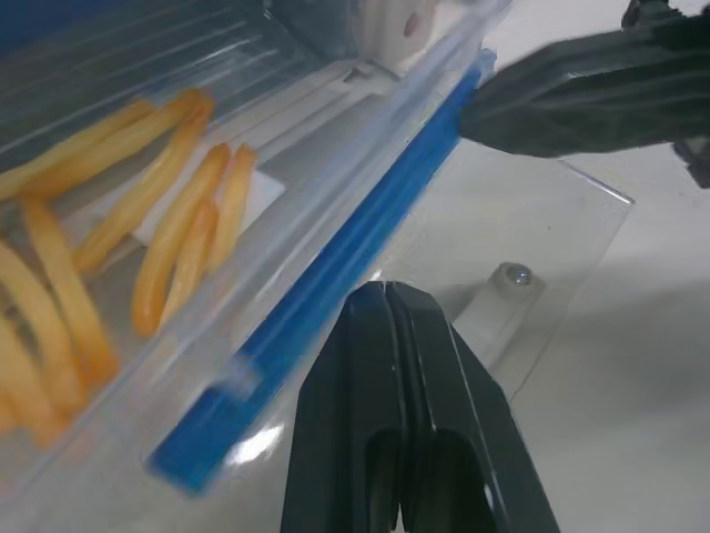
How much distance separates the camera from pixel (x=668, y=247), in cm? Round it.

20 centimeters

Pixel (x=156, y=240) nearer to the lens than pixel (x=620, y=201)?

Yes

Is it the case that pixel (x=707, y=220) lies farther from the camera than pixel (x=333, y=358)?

Yes

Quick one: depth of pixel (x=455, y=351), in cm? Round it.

7 centimeters

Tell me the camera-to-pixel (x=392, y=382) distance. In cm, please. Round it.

6 centimeters

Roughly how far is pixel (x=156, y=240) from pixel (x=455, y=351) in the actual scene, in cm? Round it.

12 centimeters

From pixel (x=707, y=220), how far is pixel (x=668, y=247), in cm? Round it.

3 centimeters

